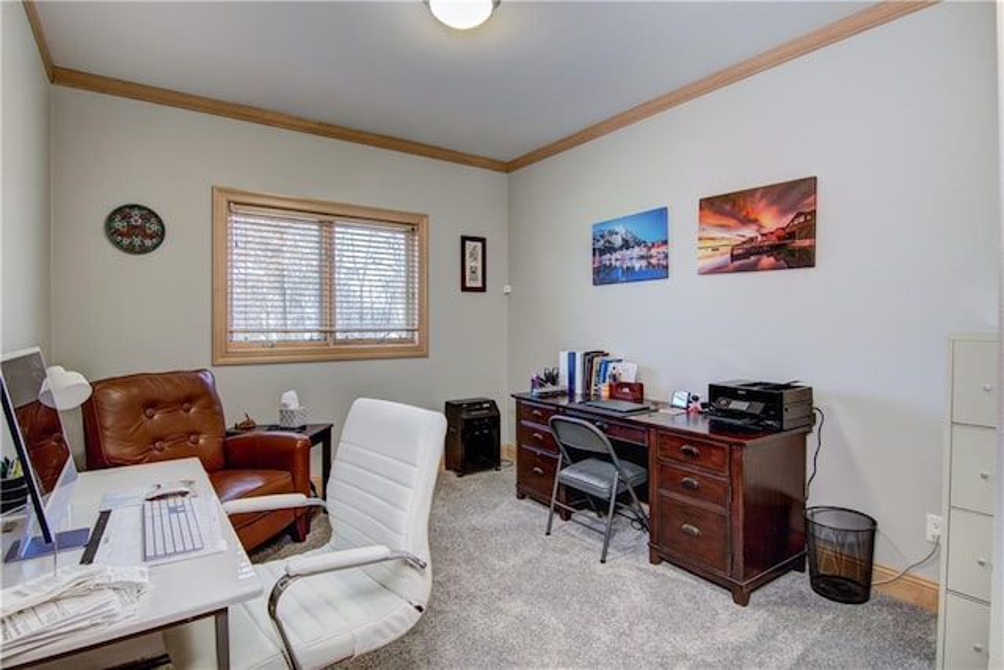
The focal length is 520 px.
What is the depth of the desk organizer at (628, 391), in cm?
335.5
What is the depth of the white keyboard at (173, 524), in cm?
138.7
